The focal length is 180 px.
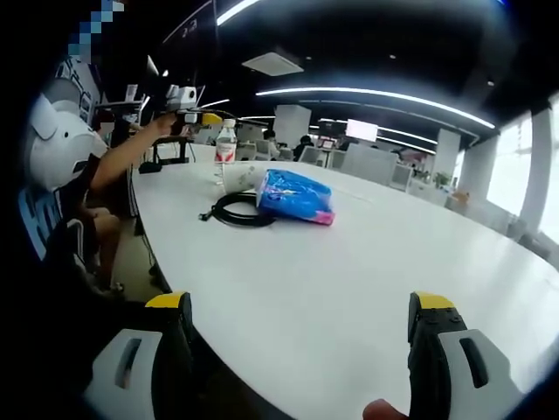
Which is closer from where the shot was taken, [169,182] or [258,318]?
[258,318]

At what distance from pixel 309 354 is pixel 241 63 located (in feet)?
15.394

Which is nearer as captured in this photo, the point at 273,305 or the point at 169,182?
the point at 273,305

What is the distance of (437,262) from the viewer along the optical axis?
0.254 meters

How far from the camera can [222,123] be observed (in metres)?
0.384

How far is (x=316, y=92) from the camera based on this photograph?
14.571 ft

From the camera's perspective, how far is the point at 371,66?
2.559m

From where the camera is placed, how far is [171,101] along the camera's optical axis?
0.334 metres

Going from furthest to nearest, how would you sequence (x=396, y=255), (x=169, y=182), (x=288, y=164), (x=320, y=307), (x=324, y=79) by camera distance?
(x=324, y=79) > (x=288, y=164) > (x=169, y=182) > (x=396, y=255) > (x=320, y=307)

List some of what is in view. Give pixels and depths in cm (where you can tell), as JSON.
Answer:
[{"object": "white tabletop", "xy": [349, 271], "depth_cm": 21.6}, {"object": "coiled black cable", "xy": [234, 212]}, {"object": "blue plastic packet", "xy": [296, 197], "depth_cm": 31.5}]

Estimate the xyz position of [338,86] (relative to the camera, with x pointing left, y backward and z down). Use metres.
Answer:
(-1.066, -3.719, -3.183)

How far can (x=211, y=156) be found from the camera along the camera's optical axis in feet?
6.917

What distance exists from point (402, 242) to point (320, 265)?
0.658 ft

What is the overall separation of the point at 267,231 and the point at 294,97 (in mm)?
5858

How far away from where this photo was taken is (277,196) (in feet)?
0.992

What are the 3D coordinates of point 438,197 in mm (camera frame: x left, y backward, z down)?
(-2471, -2485, -291)

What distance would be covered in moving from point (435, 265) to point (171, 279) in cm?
38.2

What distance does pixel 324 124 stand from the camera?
4350mm
